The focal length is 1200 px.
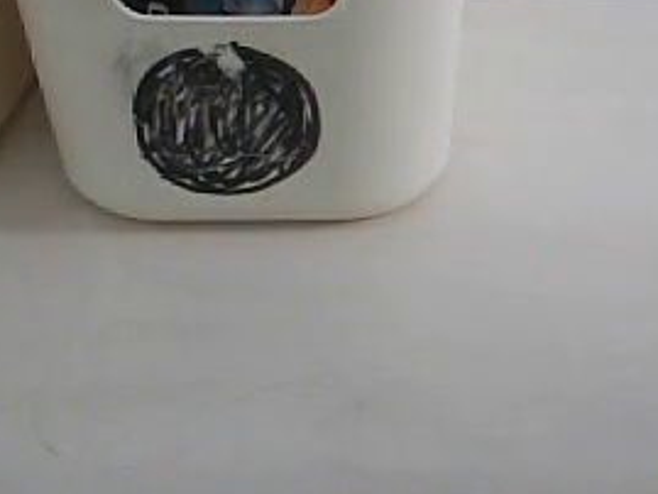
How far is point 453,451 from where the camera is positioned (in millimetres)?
373

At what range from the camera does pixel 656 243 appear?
46.1cm

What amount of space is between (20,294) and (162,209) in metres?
0.062

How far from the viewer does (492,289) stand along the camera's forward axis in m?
0.441

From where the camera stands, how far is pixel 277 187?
1.525ft

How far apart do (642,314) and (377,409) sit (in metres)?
0.106

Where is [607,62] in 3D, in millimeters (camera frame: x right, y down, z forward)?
(139, -92, 592)

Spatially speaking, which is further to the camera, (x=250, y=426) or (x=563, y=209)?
(x=563, y=209)

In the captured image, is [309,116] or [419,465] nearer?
[419,465]

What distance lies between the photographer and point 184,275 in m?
0.458

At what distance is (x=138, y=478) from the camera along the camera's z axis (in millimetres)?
371

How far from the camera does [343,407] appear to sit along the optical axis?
392 millimetres

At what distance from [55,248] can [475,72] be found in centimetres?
22.5

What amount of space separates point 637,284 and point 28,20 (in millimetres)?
240

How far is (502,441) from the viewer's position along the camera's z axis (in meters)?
0.375

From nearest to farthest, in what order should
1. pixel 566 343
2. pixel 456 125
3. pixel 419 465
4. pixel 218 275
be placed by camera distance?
pixel 419 465, pixel 566 343, pixel 218 275, pixel 456 125

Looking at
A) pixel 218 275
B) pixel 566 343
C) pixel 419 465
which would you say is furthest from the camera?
pixel 218 275

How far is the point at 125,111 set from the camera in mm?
448

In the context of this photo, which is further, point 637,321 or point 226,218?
point 226,218

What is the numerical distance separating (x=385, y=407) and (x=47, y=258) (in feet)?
0.509

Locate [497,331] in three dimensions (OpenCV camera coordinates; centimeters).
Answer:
(5.9, 3.0, 42.1)

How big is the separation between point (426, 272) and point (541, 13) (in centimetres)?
24.4

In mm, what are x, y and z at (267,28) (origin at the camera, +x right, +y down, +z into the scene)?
(-21, -76, 423)
